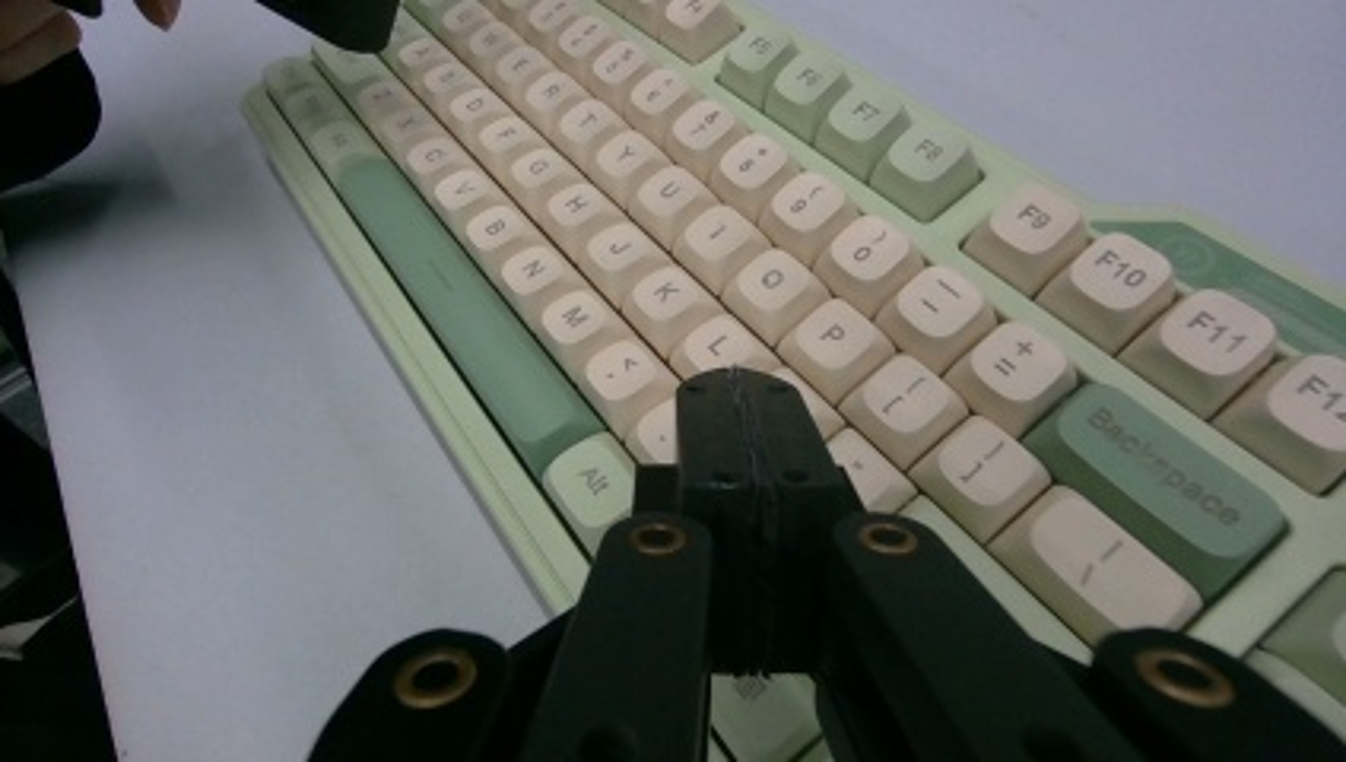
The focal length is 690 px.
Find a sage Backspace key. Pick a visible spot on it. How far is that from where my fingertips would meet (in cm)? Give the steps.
Where the fingertips would meet: pixel (726, 420), depth ~ 11.2 cm
Sage Backspace key: pixel (1153, 481), depth ~ 11.5 cm
Ahead = object depth - fingertip depth = 11.5 - 11.2 = 0.3 cm
Right of the fingertips ~ 7.2 cm
Down from the fingertips ~ 1.0 cm
Straight-line distance = sqrt(ahead**2 + right**2 + down**2) = sqrt(0.3**2 + 7.2**2 + 1.0**2) = 7.3 cm
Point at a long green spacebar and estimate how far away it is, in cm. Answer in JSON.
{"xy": [458, 303], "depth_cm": 16.4}
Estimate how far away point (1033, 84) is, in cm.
20.5
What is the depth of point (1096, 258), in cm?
13.5
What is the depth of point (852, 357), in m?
0.140
